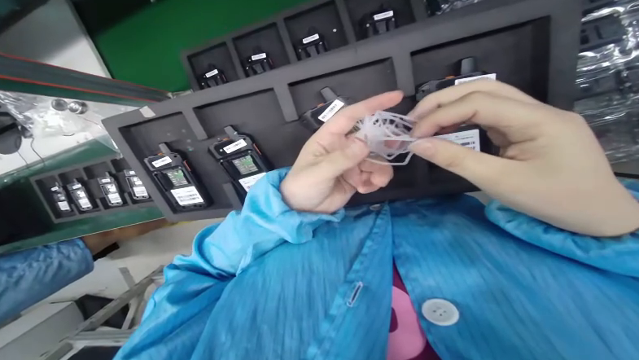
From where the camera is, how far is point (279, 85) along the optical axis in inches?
10.14

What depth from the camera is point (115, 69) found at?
0.584m

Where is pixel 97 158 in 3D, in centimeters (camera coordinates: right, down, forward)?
(-64.8, -8.1, 62.7)

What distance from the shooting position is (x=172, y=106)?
0.269 metres

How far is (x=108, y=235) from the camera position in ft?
3.891

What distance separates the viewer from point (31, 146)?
25.05 inches

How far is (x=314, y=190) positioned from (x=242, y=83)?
17.4 centimetres

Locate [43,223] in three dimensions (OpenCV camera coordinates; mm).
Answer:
(-940, 203, 707)

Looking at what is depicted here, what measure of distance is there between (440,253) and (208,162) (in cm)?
28.5

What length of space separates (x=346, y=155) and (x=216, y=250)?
205 mm

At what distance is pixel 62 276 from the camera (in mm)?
871

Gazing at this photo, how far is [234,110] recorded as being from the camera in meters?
0.291

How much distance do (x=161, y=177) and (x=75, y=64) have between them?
63.8cm

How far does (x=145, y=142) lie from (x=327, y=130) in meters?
0.266

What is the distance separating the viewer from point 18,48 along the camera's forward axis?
54.2 cm

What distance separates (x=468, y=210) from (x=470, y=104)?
6.01 inches

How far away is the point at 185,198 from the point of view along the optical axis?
34.9 centimetres

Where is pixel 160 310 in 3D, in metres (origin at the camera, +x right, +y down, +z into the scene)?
(-0.134, 0.146, 0.200)
